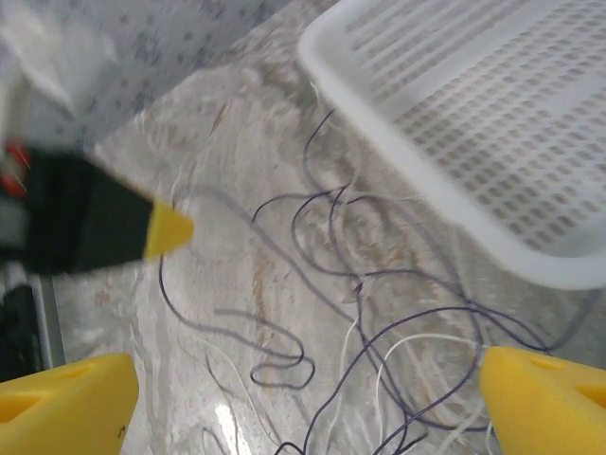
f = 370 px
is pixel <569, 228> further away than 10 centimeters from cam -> Yes
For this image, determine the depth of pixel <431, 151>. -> 31.7 centimeters
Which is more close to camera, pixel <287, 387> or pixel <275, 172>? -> Pixel <287, 387>
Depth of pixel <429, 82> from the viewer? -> 34.7 centimeters
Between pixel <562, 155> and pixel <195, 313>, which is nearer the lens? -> Pixel <562, 155>
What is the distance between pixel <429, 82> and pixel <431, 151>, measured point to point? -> 7.7 centimeters
